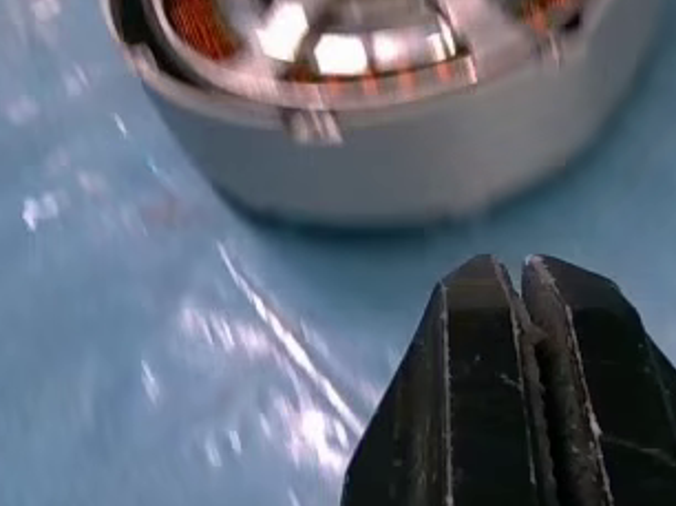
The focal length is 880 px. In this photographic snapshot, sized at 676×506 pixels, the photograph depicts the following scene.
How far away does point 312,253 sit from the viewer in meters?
0.148

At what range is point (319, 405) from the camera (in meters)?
0.132

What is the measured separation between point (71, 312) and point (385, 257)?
55 mm

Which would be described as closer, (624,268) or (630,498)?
(630,498)

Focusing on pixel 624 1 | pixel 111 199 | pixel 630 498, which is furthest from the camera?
pixel 111 199

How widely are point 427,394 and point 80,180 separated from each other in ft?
0.383

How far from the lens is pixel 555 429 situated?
69 millimetres

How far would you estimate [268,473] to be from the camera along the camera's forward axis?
12.8 centimetres

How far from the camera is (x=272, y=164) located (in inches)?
5.27

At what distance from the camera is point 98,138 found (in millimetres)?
176

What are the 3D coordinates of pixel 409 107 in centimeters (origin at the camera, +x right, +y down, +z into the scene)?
(1.0, -2.0, 12.0)

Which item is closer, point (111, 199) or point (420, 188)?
point (420, 188)

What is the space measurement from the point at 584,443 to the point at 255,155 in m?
0.081

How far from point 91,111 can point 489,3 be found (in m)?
0.090

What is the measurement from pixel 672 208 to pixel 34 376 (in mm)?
106

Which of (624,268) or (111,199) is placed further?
(111,199)

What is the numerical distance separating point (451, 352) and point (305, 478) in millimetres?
60

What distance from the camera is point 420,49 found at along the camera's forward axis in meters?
0.127

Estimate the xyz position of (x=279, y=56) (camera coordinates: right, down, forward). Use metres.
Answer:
(-0.009, -0.030, 0.133)

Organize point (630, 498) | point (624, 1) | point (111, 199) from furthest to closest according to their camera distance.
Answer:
point (111, 199), point (624, 1), point (630, 498)

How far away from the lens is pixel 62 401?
144mm

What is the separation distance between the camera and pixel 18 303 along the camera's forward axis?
15.8 cm

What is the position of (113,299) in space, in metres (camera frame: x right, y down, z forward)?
(-0.038, 0.008, 0.153)
